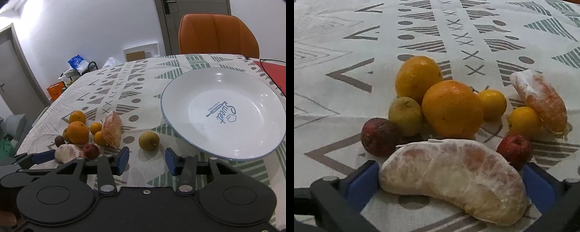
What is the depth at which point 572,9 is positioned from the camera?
0.43m

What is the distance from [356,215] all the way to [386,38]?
0.24 meters

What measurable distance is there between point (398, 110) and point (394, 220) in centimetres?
7.2

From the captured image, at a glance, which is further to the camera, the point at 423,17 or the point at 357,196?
the point at 423,17

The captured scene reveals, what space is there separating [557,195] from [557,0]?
1.608 feet

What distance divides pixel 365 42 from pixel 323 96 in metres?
0.09

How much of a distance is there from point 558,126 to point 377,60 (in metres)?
0.17

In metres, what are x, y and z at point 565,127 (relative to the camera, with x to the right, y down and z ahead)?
(0.091, 0.009, 0.173)

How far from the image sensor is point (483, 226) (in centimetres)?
14.0

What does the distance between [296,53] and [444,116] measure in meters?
0.19

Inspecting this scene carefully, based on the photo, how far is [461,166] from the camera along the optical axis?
15.2 centimetres

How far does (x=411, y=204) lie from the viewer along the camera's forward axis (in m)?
0.15

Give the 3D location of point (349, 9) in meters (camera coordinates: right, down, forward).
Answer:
(-0.129, -0.154, 0.350)

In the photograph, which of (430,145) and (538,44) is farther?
(538,44)

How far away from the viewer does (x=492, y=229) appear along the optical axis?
0.14 metres

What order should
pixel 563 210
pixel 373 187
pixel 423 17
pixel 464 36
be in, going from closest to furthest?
pixel 563 210 → pixel 373 187 → pixel 464 36 → pixel 423 17

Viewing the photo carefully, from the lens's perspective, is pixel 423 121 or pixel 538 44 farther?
pixel 538 44

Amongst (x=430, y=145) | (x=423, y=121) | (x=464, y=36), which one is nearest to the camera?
(x=430, y=145)

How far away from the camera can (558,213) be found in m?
0.07

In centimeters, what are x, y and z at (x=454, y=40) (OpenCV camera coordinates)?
(1.9, -8.3, 28.2)

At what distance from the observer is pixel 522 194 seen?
141 mm

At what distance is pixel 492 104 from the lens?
0.19 metres

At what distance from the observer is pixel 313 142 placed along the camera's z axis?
0.17 metres
